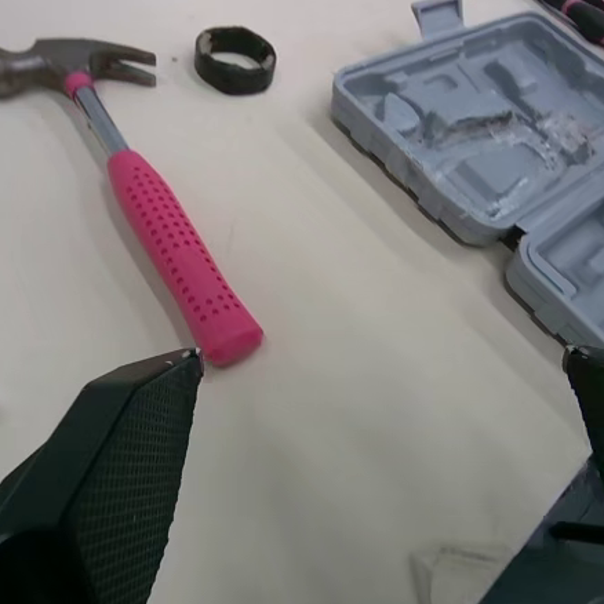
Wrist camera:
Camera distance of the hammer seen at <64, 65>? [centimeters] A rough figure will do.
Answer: 25 cm
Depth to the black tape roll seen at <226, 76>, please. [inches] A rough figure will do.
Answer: 11 in
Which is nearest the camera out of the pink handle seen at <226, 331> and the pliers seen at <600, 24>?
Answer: The pink handle
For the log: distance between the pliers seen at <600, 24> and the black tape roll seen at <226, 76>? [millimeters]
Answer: 322 mm
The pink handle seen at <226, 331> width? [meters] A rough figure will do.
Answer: 0.02 m
